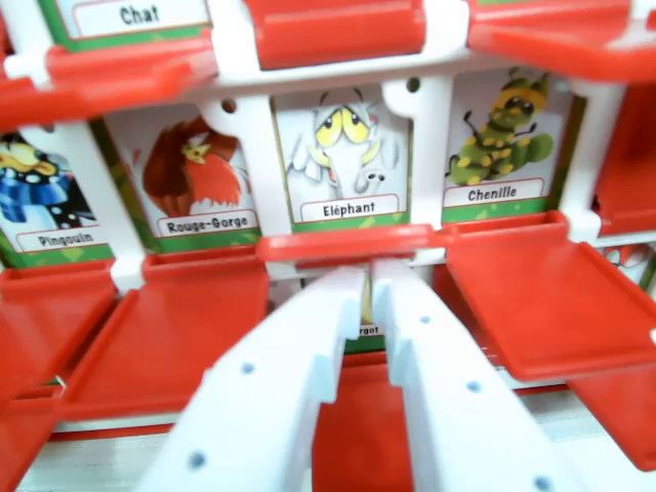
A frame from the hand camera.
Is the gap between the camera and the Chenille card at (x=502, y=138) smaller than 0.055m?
no
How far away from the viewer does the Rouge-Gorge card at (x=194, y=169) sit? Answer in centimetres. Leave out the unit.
7.3
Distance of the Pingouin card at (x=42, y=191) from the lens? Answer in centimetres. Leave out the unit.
7.3
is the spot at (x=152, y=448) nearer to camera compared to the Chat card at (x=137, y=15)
no
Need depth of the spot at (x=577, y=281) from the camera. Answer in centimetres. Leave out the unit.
6.4
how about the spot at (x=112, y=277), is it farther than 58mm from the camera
yes
